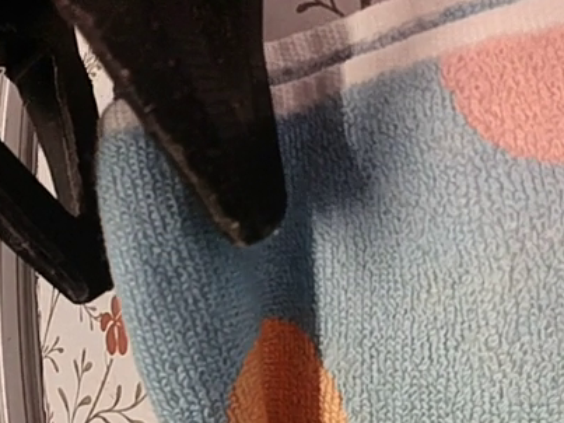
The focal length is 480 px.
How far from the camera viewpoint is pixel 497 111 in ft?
0.219

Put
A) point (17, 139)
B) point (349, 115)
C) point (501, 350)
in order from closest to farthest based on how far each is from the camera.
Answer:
point (501, 350)
point (349, 115)
point (17, 139)

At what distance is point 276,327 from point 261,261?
0.013m

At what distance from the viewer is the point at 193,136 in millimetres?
62

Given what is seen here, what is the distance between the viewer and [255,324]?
8.4 cm

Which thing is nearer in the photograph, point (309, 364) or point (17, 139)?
point (309, 364)

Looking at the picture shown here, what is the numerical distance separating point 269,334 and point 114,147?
4.4 centimetres

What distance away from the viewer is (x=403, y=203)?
0.075 meters

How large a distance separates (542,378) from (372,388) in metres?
0.029

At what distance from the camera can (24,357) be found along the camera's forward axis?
0.641 feet

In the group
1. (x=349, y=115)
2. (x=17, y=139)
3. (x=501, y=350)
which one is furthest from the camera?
(x=17, y=139)

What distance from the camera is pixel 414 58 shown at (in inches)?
3.01

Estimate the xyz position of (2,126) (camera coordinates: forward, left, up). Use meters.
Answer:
(0.226, 0.151, 0.049)

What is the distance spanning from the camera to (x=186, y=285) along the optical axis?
0.075m

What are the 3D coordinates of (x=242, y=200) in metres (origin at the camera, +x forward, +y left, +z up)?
(0.069, 0.006, 0.002)

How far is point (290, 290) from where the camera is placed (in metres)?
0.088

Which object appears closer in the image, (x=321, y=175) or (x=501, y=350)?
(x=501, y=350)

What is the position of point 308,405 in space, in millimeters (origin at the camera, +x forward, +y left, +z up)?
(83, -5, -35)

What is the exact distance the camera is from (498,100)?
0.220ft

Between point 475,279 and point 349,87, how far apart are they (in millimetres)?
40

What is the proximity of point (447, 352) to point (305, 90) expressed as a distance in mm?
54
